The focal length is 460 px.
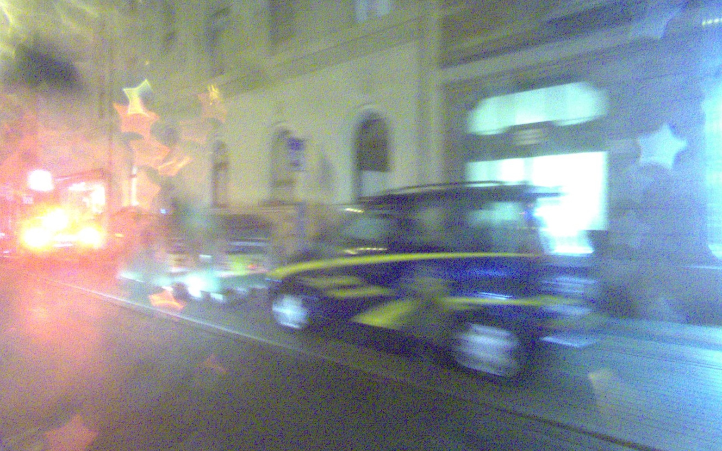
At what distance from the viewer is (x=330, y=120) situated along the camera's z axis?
1052 cm

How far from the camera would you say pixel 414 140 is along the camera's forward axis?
354 inches

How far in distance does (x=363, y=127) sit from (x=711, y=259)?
22.6ft

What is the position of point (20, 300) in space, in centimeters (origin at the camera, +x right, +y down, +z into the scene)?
(-592, 127, 798)

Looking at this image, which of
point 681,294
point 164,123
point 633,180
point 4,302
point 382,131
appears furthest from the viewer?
point 164,123

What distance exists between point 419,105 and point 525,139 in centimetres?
223

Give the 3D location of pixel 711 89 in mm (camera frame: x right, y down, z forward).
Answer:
(4451, -1682, 5898)

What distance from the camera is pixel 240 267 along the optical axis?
736 cm

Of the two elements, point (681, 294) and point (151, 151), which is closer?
point (681, 294)

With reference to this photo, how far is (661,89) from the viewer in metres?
6.23

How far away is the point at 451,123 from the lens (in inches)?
328

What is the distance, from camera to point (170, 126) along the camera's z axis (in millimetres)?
15446

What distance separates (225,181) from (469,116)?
835 cm

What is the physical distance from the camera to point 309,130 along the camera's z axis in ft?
35.5

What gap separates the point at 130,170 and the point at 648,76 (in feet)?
58.0

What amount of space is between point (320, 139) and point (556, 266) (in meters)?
7.74

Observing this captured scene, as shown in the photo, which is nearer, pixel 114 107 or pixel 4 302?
pixel 4 302

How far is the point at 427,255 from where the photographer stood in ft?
14.1

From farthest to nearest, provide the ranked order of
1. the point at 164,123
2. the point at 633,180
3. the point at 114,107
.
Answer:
the point at 114,107 > the point at 164,123 > the point at 633,180

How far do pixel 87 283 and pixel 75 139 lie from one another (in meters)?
14.6

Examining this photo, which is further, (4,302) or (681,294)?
(4,302)

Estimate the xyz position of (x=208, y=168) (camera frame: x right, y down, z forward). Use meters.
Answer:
(-4.69, -1.70, 14.09)

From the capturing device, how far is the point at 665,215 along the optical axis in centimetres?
624
